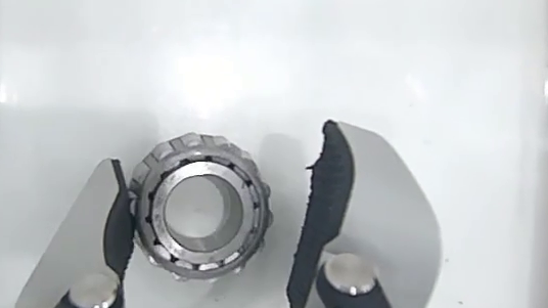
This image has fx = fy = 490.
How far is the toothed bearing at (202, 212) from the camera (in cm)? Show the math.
Physical span: about 3.6 cm
Opposite edges: (193, 133), (210, 278)
Span in the image = sqrt((210 - 193)^2 + (278 - 133)^2) = 146 px
Depth = focal length * physical span / span in the image = 490 * 3.6 / 146 = 12.1 cm
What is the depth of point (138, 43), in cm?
13.1
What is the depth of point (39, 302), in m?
0.087
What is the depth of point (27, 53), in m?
0.128
